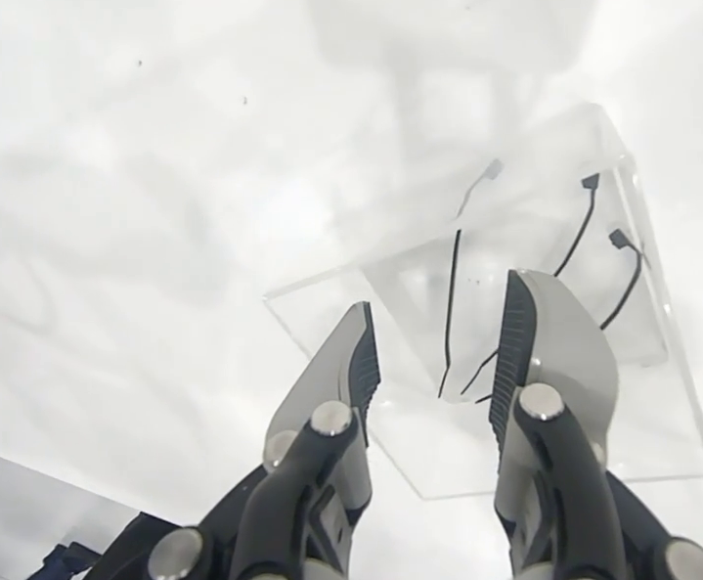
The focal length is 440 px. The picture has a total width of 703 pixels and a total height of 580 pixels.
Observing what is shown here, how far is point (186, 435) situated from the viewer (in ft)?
0.863

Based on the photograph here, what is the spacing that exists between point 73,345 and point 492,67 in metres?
0.235

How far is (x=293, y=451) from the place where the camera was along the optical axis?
3.24 inches

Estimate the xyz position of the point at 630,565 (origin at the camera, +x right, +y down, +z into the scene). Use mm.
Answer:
(43, 43, 59)

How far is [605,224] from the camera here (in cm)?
11.3

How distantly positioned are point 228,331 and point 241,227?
5.4cm

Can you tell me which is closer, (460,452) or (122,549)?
(460,452)

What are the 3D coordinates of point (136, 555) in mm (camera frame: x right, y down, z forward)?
(-354, 456, 812)

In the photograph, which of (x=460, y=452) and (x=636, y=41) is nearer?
(x=636, y=41)

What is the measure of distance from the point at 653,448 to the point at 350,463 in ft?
0.452

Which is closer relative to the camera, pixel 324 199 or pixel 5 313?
pixel 324 199

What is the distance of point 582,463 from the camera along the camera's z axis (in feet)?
0.215

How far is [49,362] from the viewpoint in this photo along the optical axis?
0.864 ft

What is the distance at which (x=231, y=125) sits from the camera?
0.143m

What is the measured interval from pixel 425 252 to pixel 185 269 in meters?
0.099

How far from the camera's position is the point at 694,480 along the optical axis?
0.148 meters

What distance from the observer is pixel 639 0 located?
8.7 cm

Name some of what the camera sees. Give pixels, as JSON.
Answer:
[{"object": "clear plastic tray", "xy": [686, 428]}]
